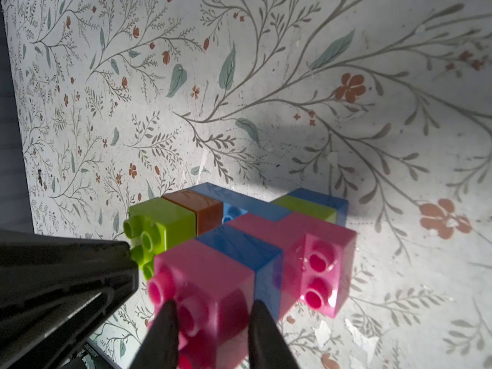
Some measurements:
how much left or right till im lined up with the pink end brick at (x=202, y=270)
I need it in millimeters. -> Just about 6 mm left.
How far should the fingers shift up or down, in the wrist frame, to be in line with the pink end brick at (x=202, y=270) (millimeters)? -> The pink end brick at (x=202, y=270) is 14 mm up.
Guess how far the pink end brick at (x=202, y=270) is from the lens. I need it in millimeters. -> I'd say 94 mm.
